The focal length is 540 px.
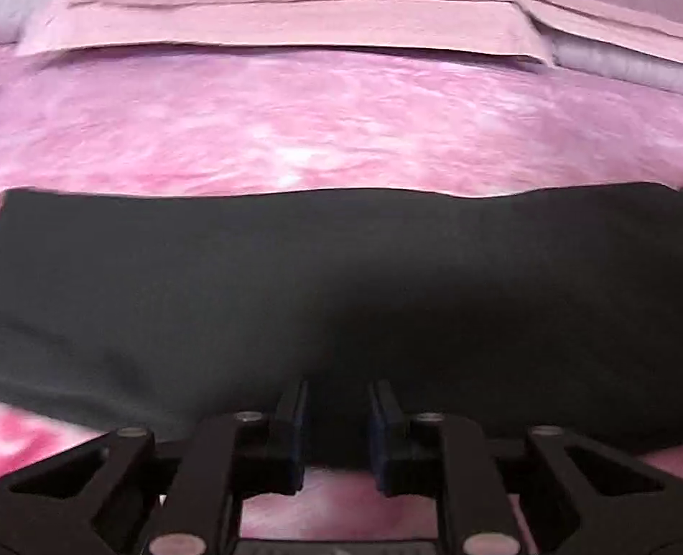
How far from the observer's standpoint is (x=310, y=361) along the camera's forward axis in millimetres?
193

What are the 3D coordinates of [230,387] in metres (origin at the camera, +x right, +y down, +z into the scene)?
(-0.038, 0.038, 0.180)

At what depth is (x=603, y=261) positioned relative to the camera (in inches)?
9.98

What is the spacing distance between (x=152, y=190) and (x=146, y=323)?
0.156 meters

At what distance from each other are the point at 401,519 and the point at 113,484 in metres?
0.105

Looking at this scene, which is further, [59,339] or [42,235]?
[42,235]

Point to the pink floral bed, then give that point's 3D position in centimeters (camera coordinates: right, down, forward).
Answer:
(274,129), at (-5.7, -12.7, 45.1)

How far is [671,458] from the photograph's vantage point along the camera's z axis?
16.9 cm

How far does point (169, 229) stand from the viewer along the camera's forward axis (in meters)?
0.251

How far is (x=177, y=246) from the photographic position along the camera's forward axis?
0.241 m

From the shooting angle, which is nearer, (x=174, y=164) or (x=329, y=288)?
(x=329, y=288)

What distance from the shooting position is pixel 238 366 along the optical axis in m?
0.188

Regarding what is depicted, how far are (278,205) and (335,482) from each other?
156 mm

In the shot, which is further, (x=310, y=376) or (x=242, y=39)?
(x=242, y=39)

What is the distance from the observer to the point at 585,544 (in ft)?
0.190

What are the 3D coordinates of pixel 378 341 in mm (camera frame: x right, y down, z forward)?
(14, 24, 201)

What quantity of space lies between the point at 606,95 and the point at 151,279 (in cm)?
72.3

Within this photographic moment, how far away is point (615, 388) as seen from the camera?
185 mm
